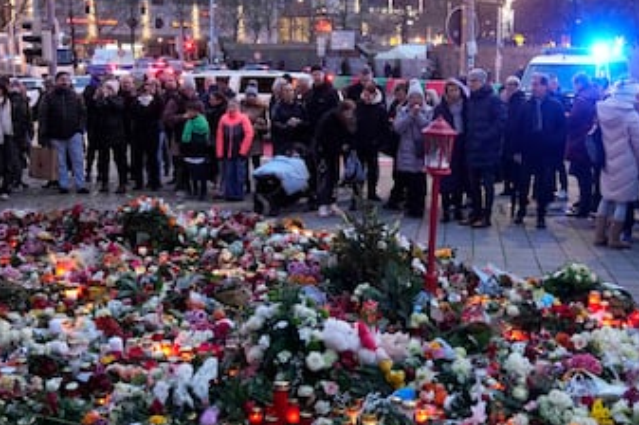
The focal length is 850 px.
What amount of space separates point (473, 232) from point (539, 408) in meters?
6.33

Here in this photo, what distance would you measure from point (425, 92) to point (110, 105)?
16.2 ft

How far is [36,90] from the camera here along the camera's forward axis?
2644 cm

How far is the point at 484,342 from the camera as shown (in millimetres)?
5638

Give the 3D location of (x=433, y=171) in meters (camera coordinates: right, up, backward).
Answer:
(0.89, 0.32, -6.55)

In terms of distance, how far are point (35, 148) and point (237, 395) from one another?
10.5 meters

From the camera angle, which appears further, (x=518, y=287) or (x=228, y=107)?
(x=228, y=107)

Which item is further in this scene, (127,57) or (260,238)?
(127,57)

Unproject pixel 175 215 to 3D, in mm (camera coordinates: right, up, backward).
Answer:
(-1523, -28, -9306)

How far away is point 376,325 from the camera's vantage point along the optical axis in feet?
19.0

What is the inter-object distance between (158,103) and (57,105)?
147 centimetres

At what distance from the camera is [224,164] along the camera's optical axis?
524 inches

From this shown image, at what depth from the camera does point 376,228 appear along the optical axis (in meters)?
6.69

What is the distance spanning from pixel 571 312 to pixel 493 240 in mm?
4223

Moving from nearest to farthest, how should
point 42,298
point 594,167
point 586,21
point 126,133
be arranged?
1. point 42,298
2. point 594,167
3. point 126,133
4. point 586,21

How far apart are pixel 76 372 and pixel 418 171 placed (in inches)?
273

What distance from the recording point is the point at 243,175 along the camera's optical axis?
13.3m

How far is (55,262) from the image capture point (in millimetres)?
8025

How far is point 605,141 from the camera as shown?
9.69 metres

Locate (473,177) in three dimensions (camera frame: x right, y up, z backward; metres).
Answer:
(2.05, 0.47, -11.20)

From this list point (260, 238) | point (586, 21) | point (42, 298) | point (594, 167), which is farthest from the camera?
point (586, 21)

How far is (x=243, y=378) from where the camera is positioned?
16.4ft

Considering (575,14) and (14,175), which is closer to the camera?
(14,175)
